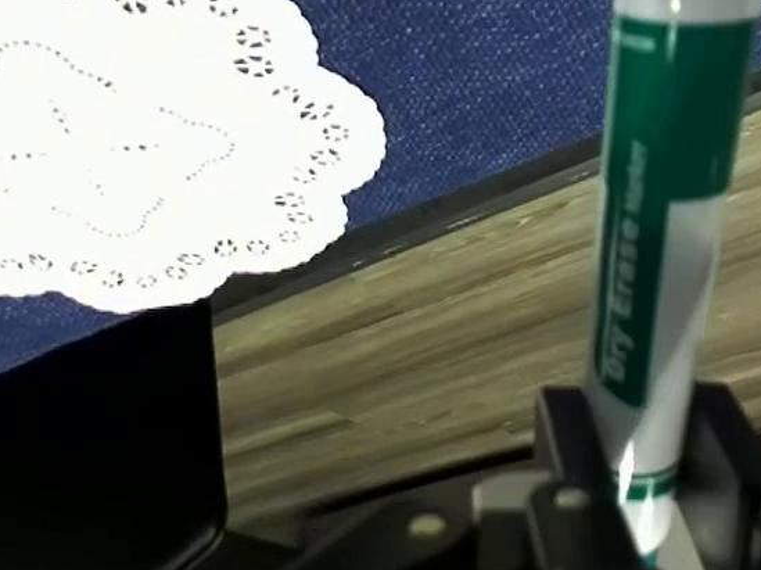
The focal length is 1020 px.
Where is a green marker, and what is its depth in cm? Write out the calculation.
Location: (664, 228)
Edge pixels: (598, 236), (718, 252)
Size in the image = √((718 - 598)² + (252 - 236)²) = 121 px
Real size ≈ 1.6 cm
Distance = focal length × real size / size in the image = 1020 × 1.6 / 121 = 13.5 cm
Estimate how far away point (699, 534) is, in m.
0.148
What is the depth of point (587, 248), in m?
2.164
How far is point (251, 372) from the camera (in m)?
2.623
